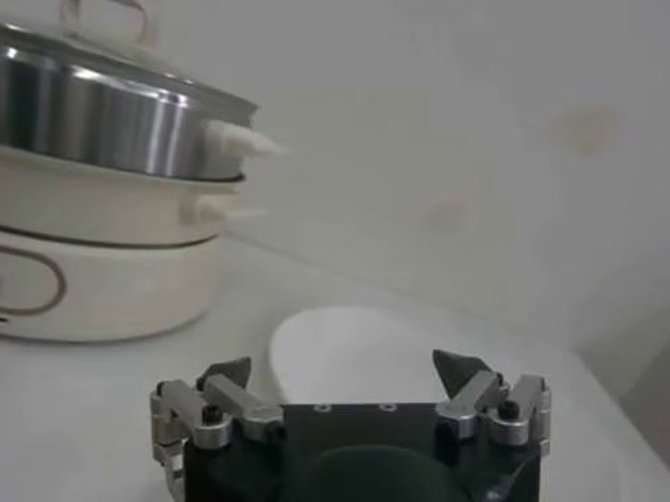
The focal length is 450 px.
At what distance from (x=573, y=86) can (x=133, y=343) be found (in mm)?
668

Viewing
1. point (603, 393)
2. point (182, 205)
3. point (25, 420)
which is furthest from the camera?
point (603, 393)

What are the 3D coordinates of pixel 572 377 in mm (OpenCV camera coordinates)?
(320, 171, 608)

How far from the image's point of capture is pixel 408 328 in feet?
1.800

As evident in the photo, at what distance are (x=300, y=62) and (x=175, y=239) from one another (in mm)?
470

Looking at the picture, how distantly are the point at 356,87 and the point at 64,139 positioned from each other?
0.508m

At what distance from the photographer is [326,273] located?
2.437ft

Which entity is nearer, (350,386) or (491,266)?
(350,386)

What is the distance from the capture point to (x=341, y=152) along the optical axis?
2.422 ft

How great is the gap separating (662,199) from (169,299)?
0.689 metres

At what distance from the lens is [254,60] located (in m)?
0.748

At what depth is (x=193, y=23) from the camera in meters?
0.757

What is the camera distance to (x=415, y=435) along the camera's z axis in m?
0.150

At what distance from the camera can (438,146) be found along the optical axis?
0.705 m

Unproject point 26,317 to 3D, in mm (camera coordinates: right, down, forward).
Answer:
(-237, 51, 335)

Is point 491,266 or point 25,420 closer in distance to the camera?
point 25,420

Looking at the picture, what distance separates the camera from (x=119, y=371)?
1.140 feet

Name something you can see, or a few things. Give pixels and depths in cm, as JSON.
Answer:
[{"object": "steamer", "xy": [49, 111], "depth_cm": 29.4}]
